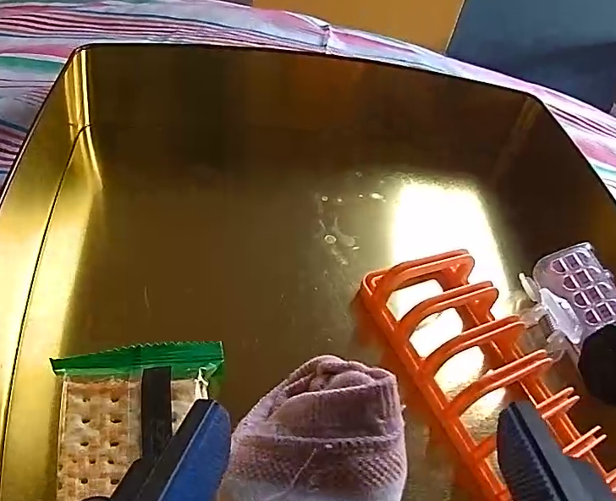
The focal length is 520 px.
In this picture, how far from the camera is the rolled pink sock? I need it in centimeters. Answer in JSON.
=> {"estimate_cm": 13}
